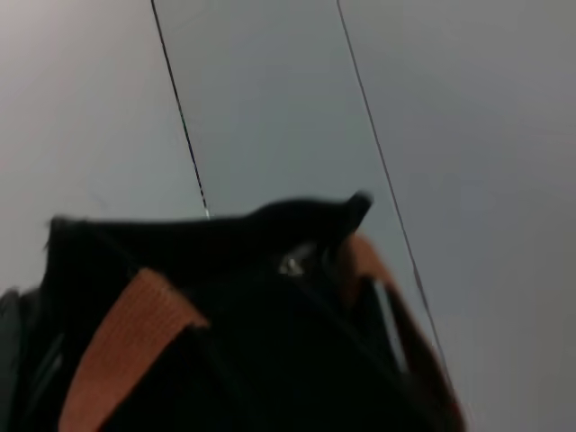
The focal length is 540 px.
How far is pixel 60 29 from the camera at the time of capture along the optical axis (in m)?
0.821

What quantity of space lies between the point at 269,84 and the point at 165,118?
0.782 ft

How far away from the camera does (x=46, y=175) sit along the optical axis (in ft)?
2.519

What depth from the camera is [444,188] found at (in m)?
0.541

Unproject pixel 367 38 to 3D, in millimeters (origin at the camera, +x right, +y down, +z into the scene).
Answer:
(77, -188, 576)

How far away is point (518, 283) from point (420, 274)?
10.3 centimetres

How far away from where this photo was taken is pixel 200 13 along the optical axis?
82.6 centimetres

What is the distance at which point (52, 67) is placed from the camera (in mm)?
803

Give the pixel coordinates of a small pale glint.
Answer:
(290, 265)

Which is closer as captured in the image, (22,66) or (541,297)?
(541,297)

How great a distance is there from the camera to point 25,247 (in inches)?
28.91

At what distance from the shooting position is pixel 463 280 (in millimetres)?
546

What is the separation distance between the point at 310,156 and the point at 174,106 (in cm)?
32.7

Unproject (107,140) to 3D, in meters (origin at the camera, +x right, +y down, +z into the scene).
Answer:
(-0.282, -0.116, 0.829)

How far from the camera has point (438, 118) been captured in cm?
53.1

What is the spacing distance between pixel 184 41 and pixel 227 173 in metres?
0.224
